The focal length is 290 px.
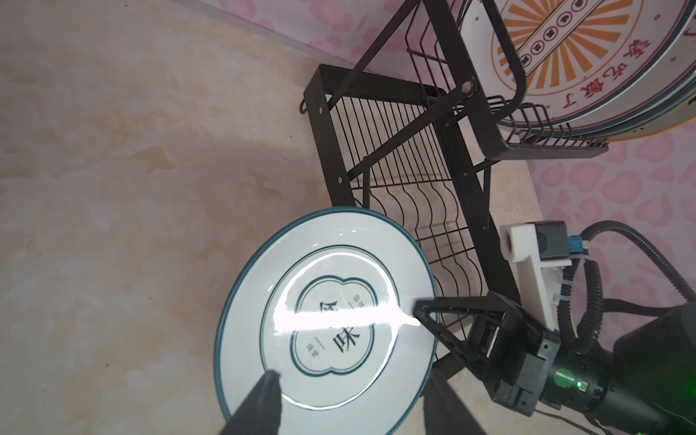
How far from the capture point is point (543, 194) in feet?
2.67

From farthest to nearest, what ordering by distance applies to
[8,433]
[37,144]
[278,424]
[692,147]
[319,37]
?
[692,147], [319,37], [37,144], [8,433], [278,424]

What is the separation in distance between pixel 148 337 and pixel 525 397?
1.079 feet

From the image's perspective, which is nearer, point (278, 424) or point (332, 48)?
point (278, 424)

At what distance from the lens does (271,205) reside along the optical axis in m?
0.38

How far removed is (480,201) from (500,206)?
0.19 meters

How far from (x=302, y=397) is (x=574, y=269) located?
0.26 meters

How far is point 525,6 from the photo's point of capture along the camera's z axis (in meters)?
0.28

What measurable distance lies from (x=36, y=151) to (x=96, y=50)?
126mm

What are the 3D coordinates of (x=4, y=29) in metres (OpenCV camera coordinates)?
(-0.335, -0.172, 0.289)

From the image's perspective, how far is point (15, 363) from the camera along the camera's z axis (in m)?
0.23

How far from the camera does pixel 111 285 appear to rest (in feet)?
0.89

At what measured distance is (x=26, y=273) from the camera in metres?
0.25

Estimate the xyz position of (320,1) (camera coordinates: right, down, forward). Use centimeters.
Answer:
(-4.2, -31.3, 45.7)

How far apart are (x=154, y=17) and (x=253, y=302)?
37.6 cm

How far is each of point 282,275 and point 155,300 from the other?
0.15m

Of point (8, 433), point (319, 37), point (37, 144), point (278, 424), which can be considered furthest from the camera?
point (319, 37)

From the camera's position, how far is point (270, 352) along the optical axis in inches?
8.82

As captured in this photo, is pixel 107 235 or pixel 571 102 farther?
pixel 107 235

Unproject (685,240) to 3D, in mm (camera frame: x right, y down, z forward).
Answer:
(683, 43, 588)

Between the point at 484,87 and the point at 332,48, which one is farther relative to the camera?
the point at 332,48

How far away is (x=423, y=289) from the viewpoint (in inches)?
11.09

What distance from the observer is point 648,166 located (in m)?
0.64
